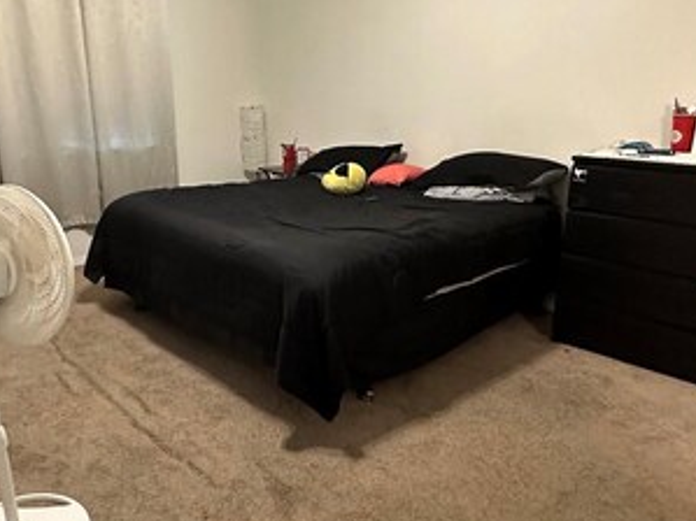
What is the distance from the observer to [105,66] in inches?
149

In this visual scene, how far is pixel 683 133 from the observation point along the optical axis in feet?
9.08

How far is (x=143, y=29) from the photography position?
391 cm

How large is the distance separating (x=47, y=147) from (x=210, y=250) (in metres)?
1.91

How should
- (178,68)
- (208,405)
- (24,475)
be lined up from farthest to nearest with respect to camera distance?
(178,68) > (208,405) > (24,475)

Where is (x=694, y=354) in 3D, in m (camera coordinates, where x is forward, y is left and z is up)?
(2.59, -1.36, -0.38)

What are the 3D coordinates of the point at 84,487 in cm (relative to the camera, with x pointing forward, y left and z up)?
(179, 84, -71)

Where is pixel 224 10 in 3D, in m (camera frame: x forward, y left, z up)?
(4.49, 0.99, 1.92)

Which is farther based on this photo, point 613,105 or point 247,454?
point 613,105

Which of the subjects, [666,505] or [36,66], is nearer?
[666,505]

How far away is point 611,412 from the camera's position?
2372 millimetres

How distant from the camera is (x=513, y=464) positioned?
2039 millimetres

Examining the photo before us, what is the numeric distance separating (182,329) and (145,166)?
66.4 inches

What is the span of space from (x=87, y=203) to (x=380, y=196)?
79.1 inches

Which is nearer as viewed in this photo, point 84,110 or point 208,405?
point 208,405

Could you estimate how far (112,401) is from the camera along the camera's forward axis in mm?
2281

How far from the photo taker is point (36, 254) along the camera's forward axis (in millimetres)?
1328

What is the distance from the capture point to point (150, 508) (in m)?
1.72

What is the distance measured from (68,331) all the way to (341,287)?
1624 mm

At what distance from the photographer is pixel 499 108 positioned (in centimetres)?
352

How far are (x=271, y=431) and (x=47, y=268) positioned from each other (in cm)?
109

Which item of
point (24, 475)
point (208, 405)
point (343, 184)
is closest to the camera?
point (24, 475)

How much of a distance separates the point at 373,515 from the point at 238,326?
35.2 inches
